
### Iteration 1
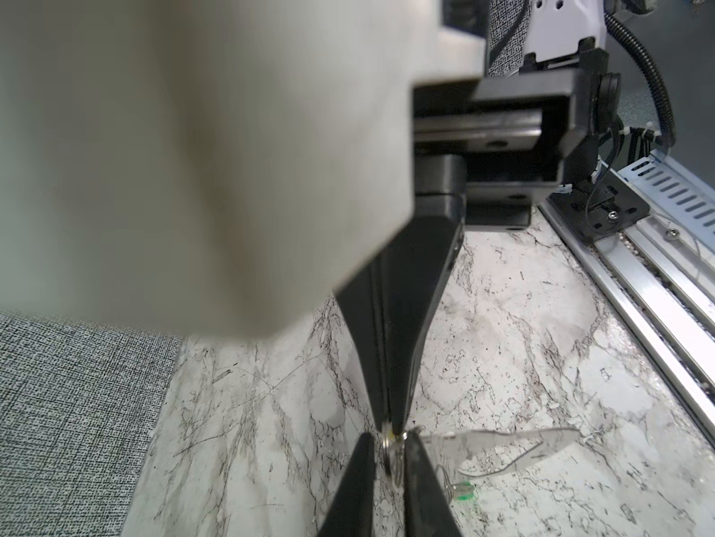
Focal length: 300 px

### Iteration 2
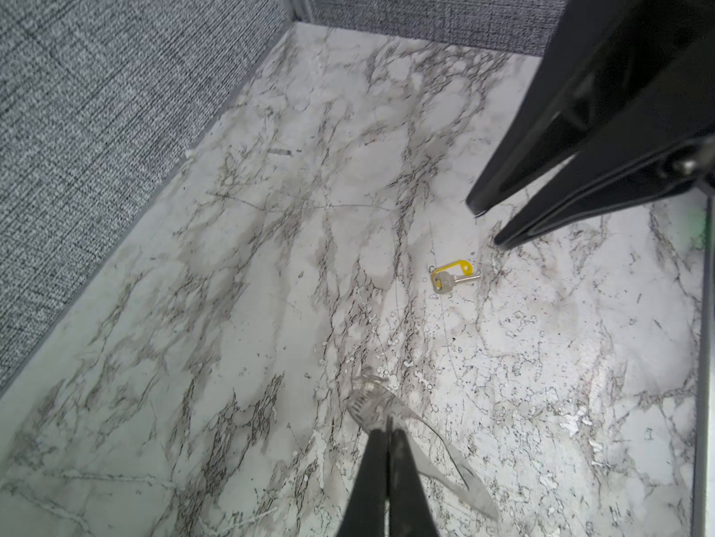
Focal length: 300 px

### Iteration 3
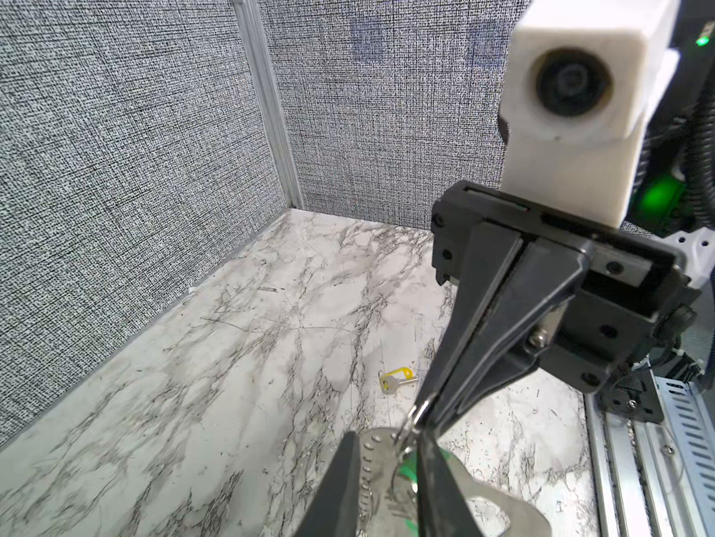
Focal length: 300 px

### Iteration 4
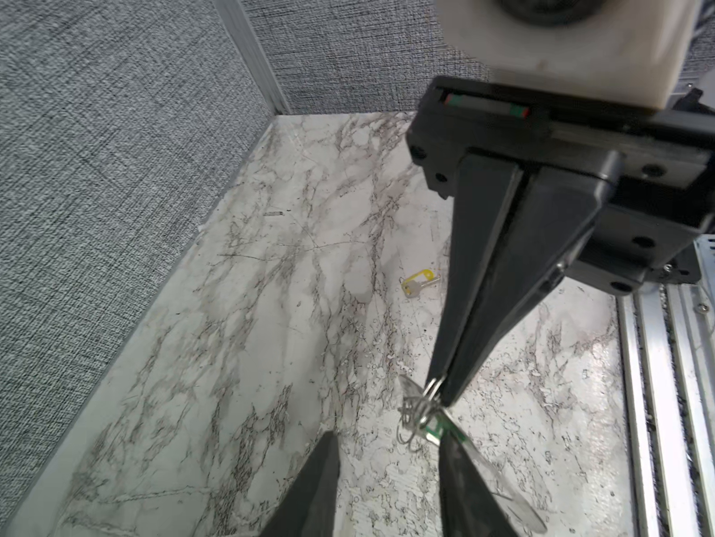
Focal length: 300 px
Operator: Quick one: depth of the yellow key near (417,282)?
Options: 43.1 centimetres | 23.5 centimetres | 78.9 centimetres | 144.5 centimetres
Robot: 43.1 centimetres
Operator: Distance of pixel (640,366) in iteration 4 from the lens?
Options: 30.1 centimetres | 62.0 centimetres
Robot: 30.1 centimetres
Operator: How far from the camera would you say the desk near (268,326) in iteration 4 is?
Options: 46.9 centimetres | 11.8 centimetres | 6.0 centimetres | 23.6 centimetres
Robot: 46.9 centimetres
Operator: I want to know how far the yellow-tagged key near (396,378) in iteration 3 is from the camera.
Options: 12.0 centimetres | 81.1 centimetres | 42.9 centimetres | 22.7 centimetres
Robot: 42.9 centimetres
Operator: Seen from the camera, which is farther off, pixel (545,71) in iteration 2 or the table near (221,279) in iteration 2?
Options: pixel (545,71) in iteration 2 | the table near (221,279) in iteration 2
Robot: the table near (221,279) in iteration 2
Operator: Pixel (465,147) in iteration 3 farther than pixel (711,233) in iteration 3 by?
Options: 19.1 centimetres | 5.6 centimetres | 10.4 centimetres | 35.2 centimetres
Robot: 35.2 centimetres
